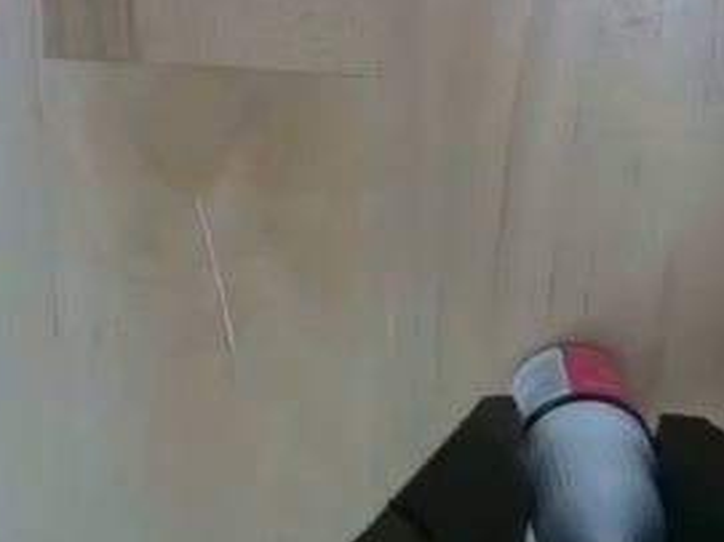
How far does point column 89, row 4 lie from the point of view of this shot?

About 12.0 cm

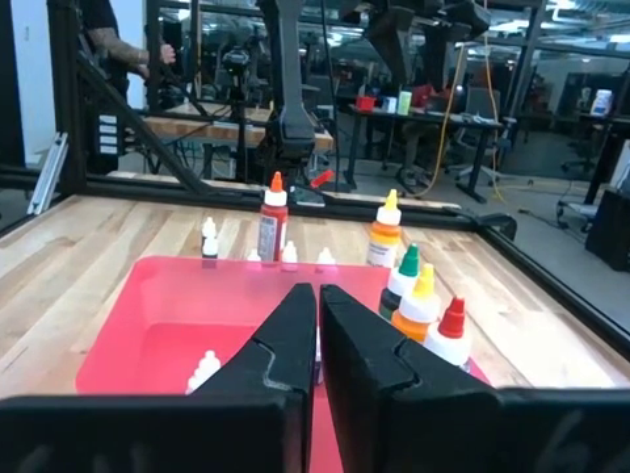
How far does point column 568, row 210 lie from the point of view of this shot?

About 406.0 cm

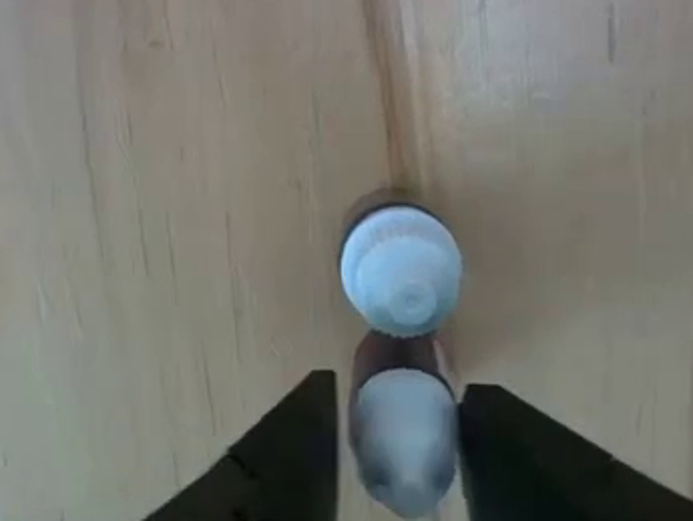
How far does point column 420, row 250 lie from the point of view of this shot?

About 8.4 cm

